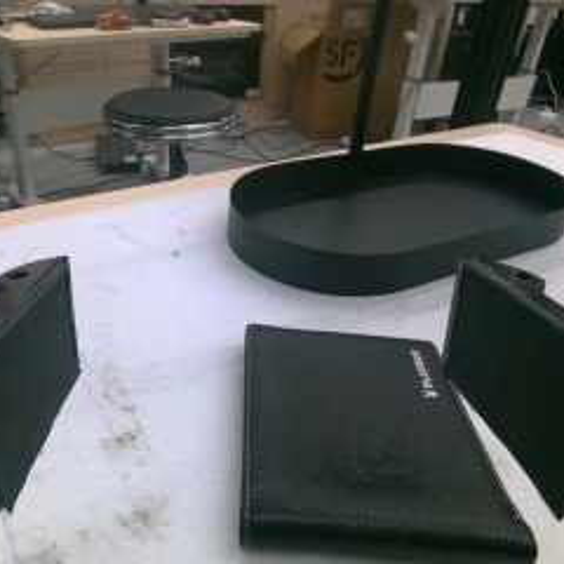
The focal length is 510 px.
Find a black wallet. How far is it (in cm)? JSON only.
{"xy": [372, 482], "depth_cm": 18.7}
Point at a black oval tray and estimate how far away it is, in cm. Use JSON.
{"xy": [353, 224], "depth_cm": 40.1}
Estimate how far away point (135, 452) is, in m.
0.213
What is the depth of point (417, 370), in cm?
24.0
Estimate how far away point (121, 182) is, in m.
2.083
